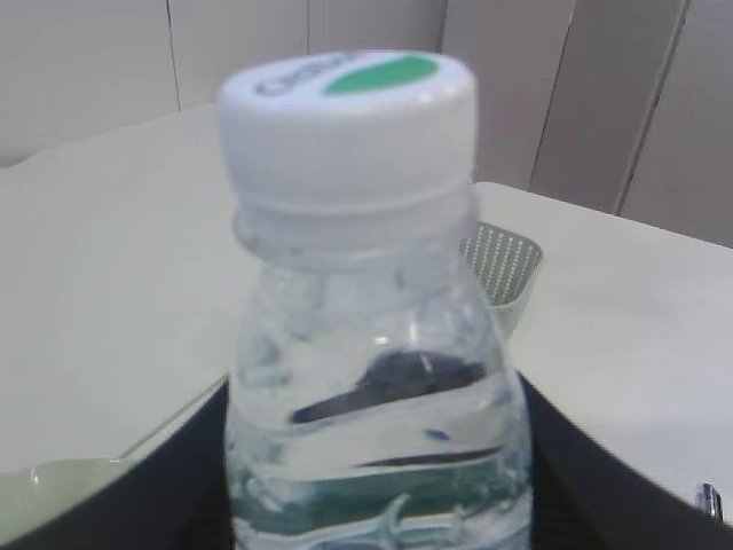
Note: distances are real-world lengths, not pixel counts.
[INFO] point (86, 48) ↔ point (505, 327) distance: 83.4 cm
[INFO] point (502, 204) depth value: 85.7 cm
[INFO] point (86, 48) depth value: 93.7 cm
